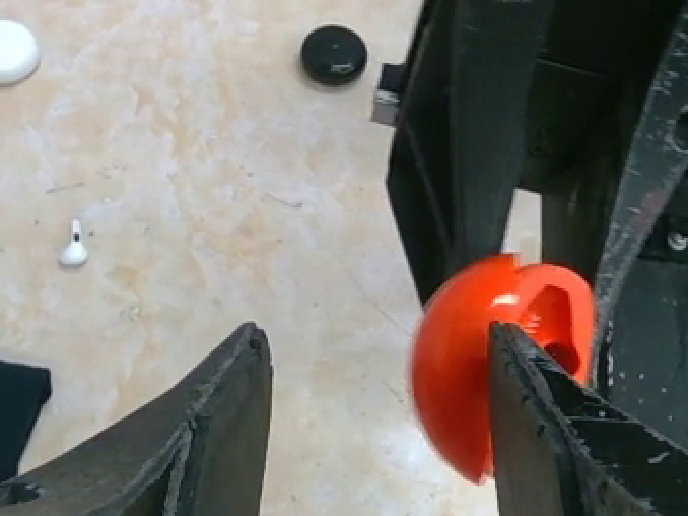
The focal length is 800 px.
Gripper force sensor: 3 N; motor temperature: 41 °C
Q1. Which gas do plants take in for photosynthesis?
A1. Carbon dioxide

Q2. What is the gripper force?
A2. The gripper force is 3 N.

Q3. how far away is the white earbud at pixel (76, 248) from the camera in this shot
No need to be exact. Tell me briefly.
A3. 50 centimetres from the camera.

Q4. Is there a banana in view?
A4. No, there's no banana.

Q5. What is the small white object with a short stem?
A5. Earbud

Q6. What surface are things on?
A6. A beige, marbled surface

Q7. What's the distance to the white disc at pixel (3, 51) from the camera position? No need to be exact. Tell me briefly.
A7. 55 centimetres from the camera.

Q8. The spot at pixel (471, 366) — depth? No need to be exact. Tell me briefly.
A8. Approximately 15 centimetres.

